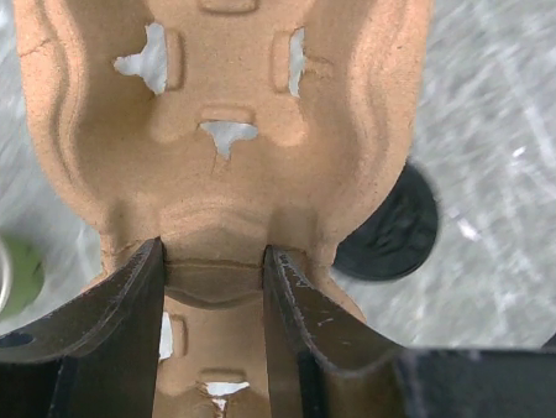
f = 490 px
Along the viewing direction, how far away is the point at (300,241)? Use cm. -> 14.5
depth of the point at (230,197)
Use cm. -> 14.3
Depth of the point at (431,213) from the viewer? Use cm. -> 32.3
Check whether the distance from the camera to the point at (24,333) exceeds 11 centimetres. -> No.
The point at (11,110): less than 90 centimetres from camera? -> Yes.
